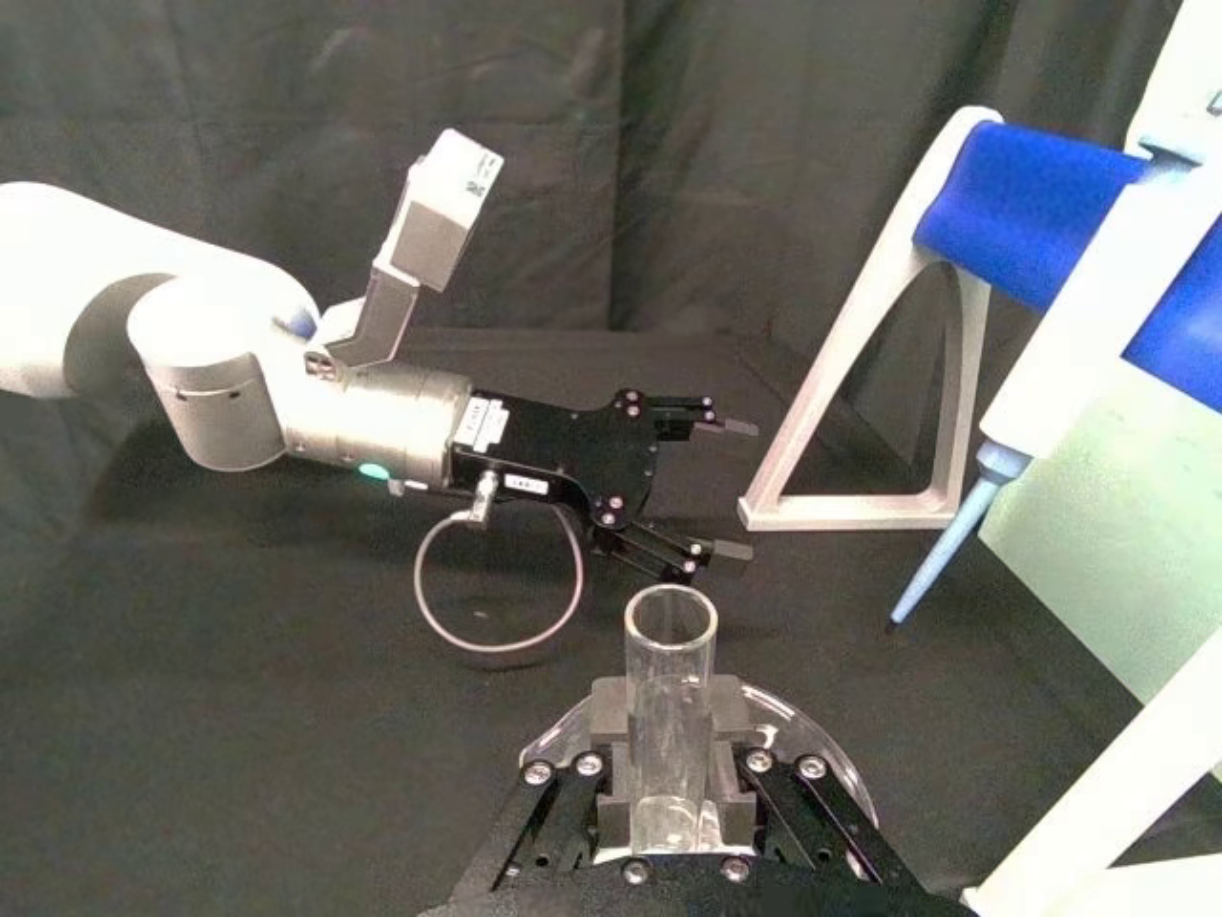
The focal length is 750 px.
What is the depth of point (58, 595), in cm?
40.5
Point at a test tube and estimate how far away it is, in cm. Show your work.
Location: (669, 619)
Endpoints: (629, 719), (711, 719)
Span in pixels = 711 - 629 = 82 px
Actual span ≈ 1.5 cm
Distance from the camera = focal length · actual span / span in pixels = 750 · 1.5 / 82 = 13.7 cm
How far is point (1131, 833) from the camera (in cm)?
25.2
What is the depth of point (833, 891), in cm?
9.6
